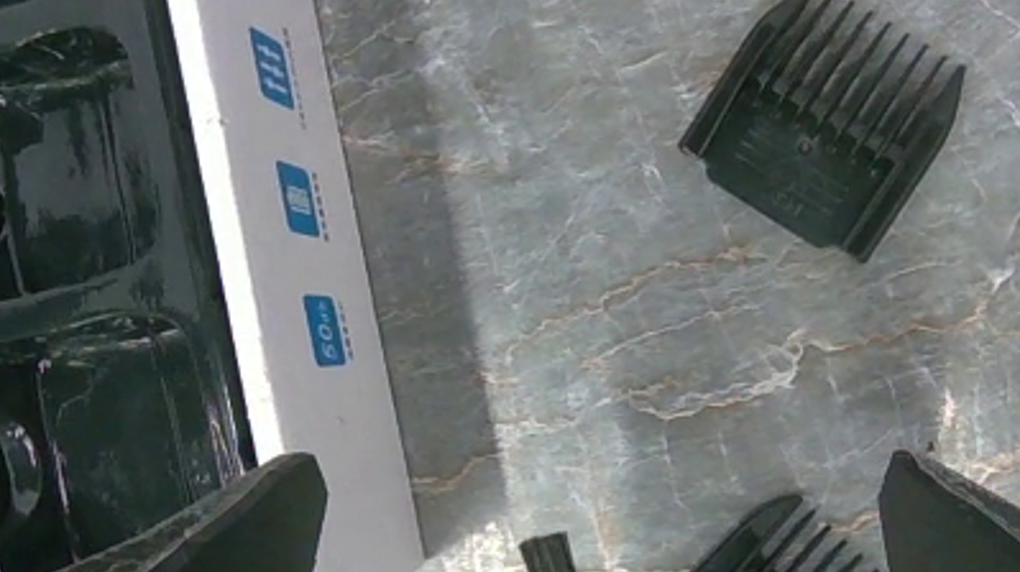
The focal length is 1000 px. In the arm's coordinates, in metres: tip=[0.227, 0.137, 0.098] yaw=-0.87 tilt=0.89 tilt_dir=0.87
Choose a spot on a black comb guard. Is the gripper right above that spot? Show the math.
Black comb guard: at (826, 121)
Spot straight below the gripper: (680, 430)
Offset right in the picture ≈ 0.034 m
Offset up in the picture ≈ 0.068 m
Picture right, in the arm's axes = (cos(yaw), sin(yaw)) = (cos(-0.87), sin(-0.87)) = (0.645, -0.764)
Picture up, in the arm's axes = (-sin(yaw), cos(yaw)) = (0.764, 0.645)
Move = offset right * picture right + offset up * picture up = 0.034 * (0.645, -0.764) + 0.068 * (0.764, 0.645) = (0.074, 0.018) m
Target = tip + move = (0.227, 0.137) + (0.074, 0.018) = (0.301, 0.155) m
Distance to move = sqrt(0.074^2 + 0.018^2) = 0.076 m
Lined up (within 0.02 m)? 0.076 >= 0.02, so no
